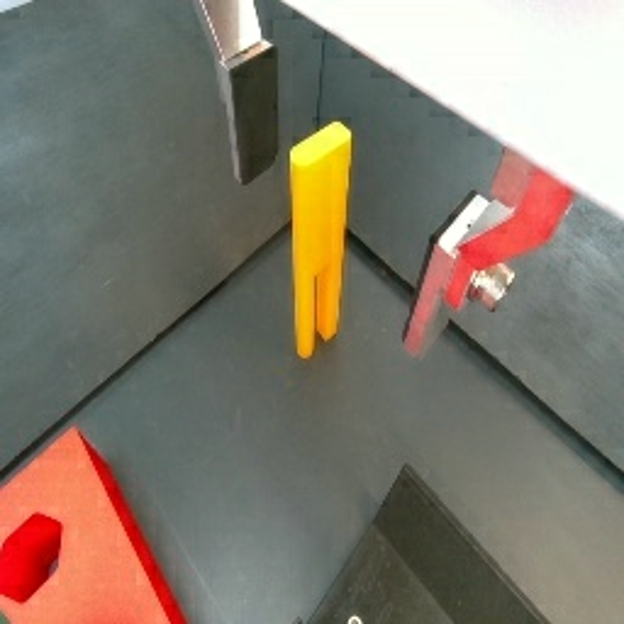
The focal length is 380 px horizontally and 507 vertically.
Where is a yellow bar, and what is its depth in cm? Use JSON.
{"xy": [318, 240], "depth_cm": 24.9}
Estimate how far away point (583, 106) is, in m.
0.061
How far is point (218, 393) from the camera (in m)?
0.315
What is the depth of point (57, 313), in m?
0.292
